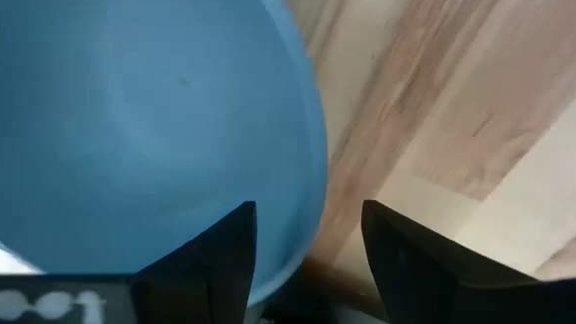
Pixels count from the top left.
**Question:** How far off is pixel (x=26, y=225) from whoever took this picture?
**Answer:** approximately 5.6 inches

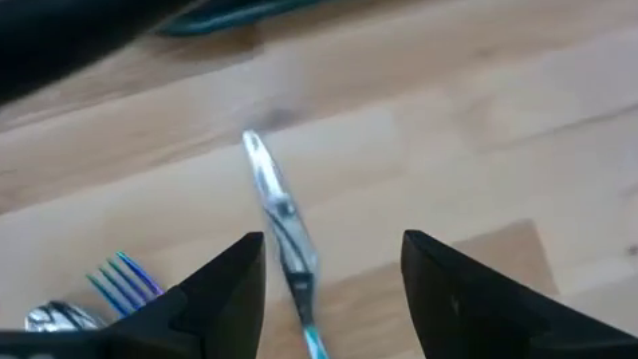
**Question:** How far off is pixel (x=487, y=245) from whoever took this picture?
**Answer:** approximately 9.7 inches

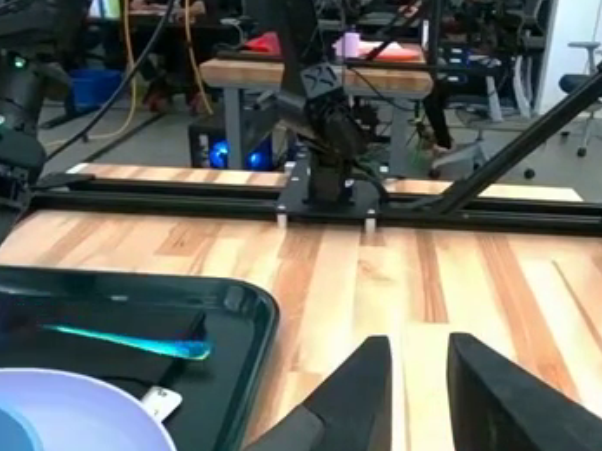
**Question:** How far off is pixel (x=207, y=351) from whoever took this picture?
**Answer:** approximately 17.3 inches

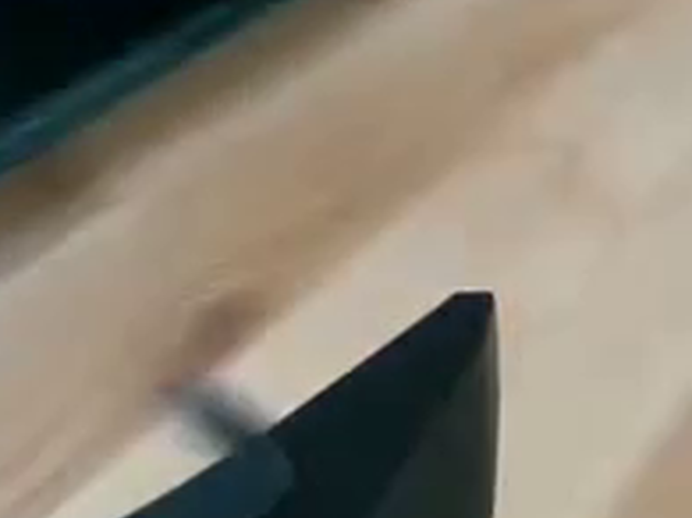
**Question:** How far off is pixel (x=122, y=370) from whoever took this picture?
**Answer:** approximately 10.2 inches

